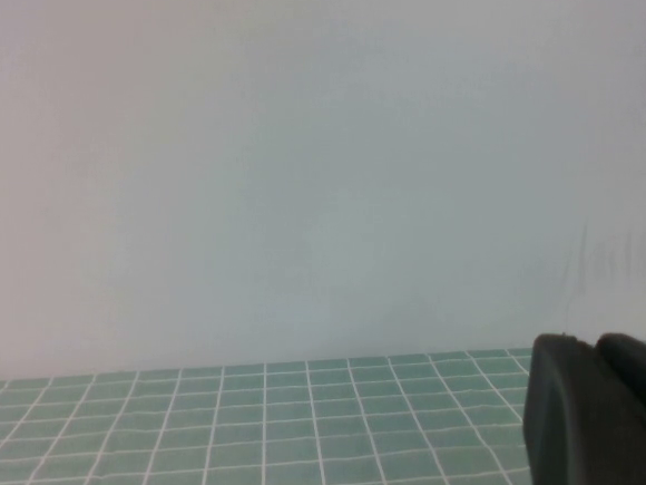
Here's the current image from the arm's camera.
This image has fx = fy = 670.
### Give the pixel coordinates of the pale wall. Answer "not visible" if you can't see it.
(309, 167)

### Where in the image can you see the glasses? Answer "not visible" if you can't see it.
not visible

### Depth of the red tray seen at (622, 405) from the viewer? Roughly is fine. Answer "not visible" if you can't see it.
not visible

